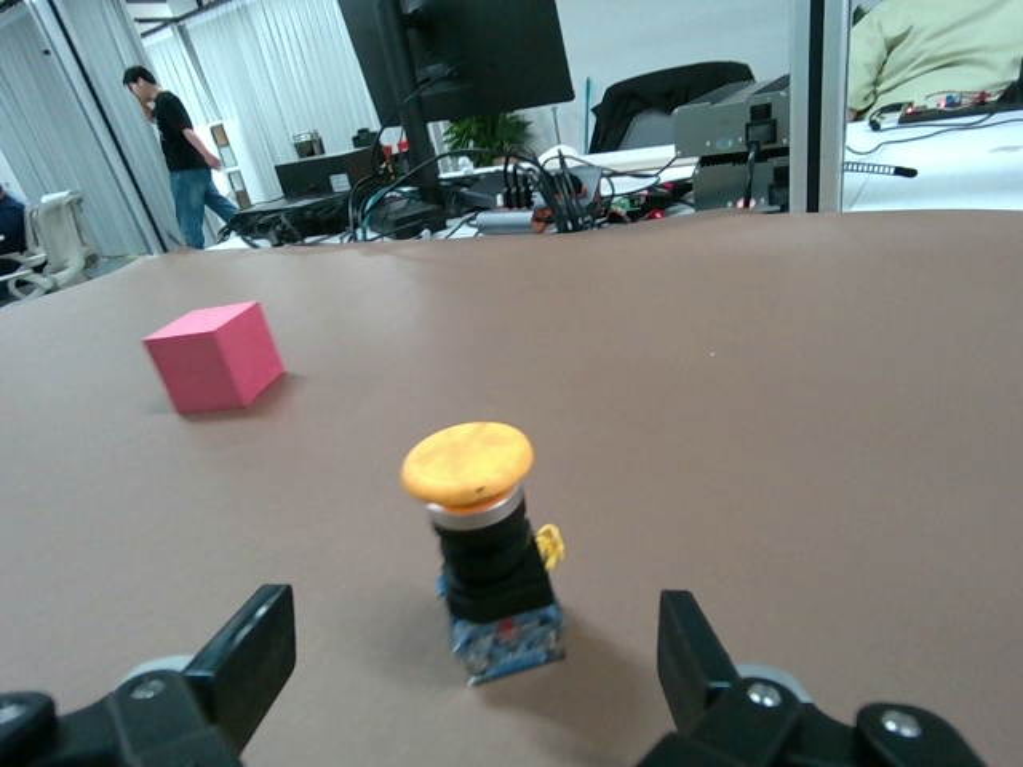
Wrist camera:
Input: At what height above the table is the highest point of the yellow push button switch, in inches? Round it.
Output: 3 inches
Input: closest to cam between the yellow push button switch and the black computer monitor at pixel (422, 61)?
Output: The yellow push button switch
